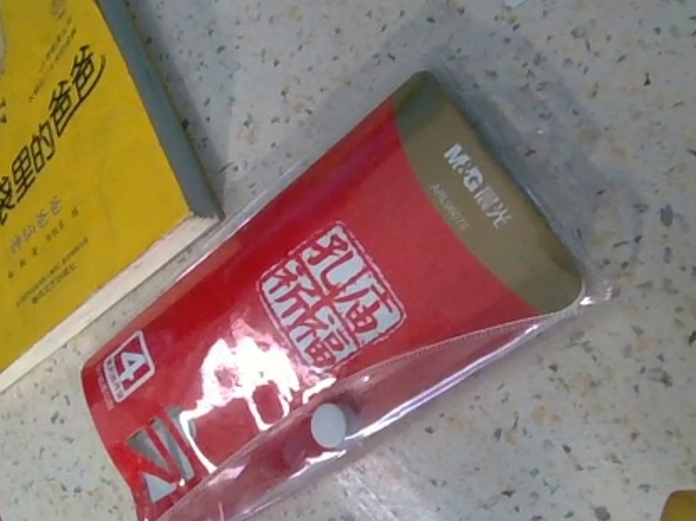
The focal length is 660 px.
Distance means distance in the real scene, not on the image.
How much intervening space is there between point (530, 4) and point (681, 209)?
0.222ft

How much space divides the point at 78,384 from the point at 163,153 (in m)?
0.098

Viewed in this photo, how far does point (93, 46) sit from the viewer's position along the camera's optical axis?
0.233m

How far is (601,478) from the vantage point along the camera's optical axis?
0.162 metres

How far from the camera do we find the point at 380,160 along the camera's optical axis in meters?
0.187

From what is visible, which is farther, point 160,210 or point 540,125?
point 160,210

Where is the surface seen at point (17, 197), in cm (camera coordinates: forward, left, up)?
(24.9, 12.8, 2.4)

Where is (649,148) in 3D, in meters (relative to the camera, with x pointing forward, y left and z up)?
(0.164, -0.074, 0.027)

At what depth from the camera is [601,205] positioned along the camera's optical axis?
0.168 m

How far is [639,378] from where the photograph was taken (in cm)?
16.1

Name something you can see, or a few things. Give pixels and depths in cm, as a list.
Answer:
- red pouch (333,320): 18.9 cm

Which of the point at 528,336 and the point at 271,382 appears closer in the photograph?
the point at 528,336

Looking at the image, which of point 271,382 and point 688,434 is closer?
point 688,434

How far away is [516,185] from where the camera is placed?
0.173 metres

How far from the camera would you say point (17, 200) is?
249 millimetres

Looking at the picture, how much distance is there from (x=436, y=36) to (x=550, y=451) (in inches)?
4.67

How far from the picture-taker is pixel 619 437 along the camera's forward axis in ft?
0.530
